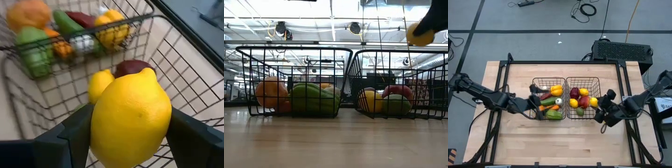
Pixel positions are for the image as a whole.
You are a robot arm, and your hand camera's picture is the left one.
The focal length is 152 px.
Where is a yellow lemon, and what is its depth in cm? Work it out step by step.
Location: (130, 116)
Opposite edges: (92, 117), (171, 117)
Size in pixels = 171 - 92 = 79 px
Real size ≈ 4.6 cm
Depth = focal length * real size / size in pixels = 152 * 4.6 / 79 = 8.9 cm
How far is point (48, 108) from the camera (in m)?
0.289
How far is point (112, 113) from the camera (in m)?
0.083
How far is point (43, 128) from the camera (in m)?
0.268
